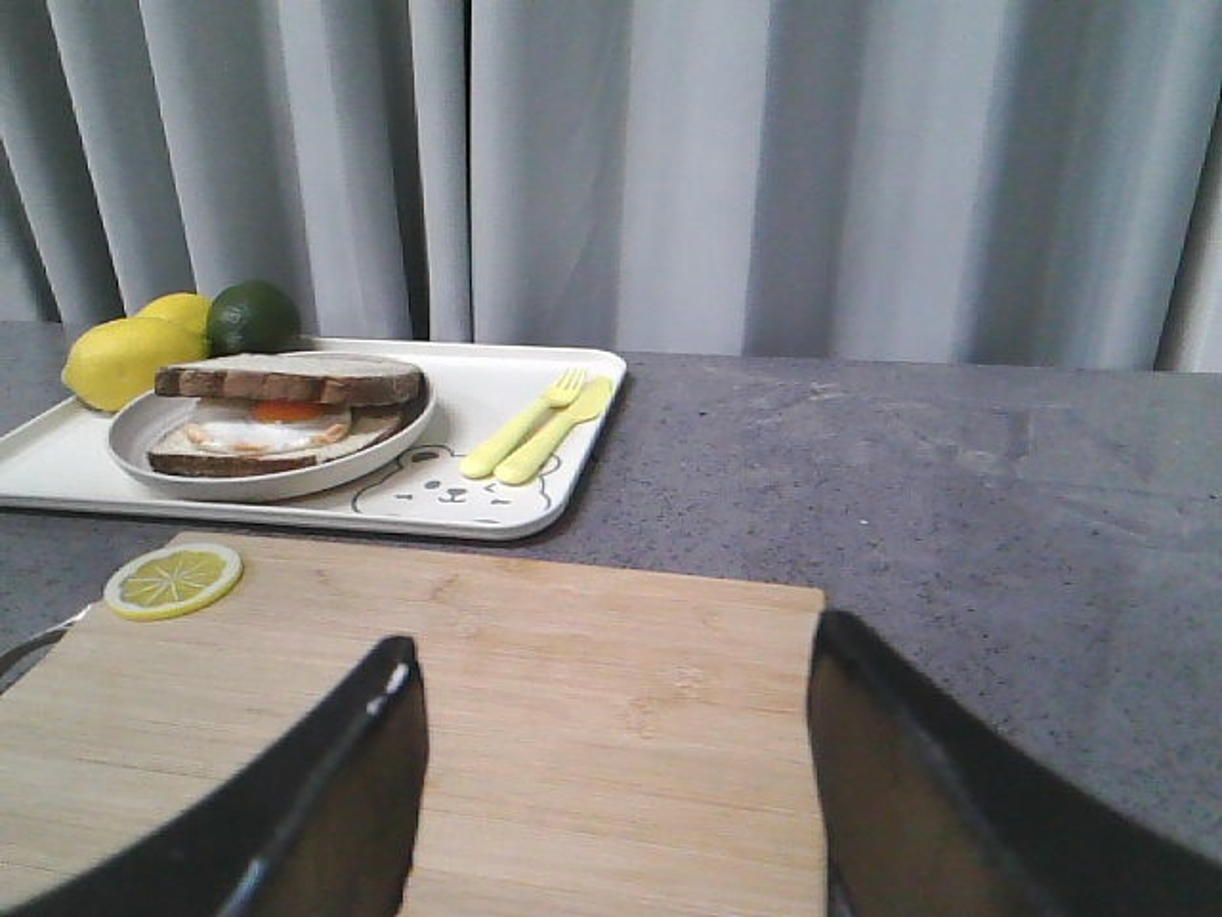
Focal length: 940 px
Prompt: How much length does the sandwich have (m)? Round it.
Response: 0.15

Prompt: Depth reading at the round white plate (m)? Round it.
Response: 0.62

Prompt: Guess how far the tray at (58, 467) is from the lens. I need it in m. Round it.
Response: 0.59

